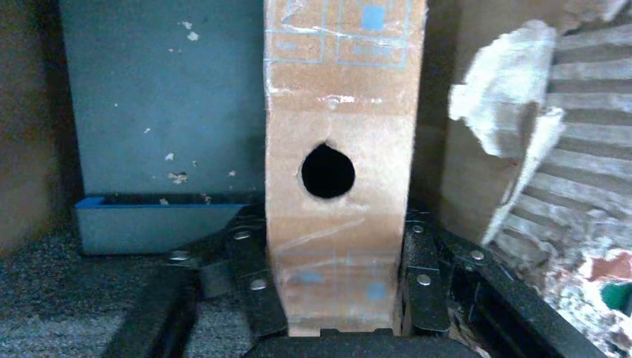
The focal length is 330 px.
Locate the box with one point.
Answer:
(338, 112)

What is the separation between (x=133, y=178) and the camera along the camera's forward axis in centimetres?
23.5

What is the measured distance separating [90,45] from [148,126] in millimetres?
61

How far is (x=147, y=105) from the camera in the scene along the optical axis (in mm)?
223

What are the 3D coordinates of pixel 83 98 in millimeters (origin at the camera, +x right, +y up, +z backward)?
(-159, 57, -218)

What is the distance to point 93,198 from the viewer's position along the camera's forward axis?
0.774ft

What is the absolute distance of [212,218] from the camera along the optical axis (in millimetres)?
243

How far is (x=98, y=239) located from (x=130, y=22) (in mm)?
152

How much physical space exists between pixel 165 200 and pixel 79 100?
87mm

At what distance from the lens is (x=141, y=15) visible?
8.22 inches

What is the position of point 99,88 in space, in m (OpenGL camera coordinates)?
(-0.147, 0.064, -0.217)

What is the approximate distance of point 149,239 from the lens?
0.24 metres

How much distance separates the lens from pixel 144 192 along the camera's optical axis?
0.24 m

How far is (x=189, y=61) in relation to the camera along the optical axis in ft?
0.71

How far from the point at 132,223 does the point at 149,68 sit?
0.11 m
